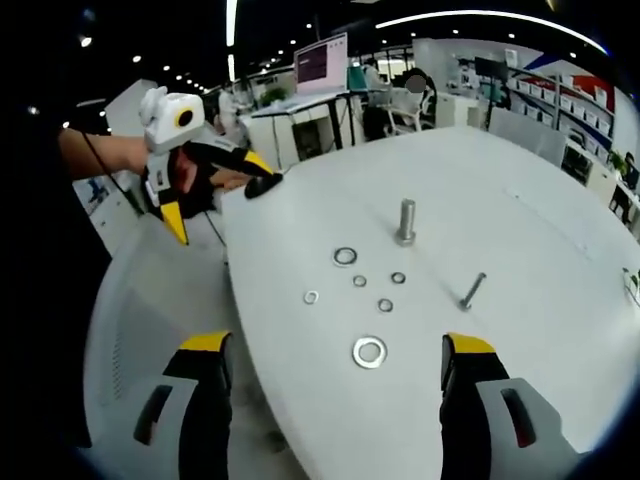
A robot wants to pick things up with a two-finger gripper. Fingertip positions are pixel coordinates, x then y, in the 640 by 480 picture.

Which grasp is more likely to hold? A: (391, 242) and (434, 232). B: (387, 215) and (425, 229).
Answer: B

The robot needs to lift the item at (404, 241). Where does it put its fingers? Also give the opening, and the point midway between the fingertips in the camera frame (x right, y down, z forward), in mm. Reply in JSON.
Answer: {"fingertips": [[386, 224], [426, 219]], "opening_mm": 59, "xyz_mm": [106, -31, 268]}

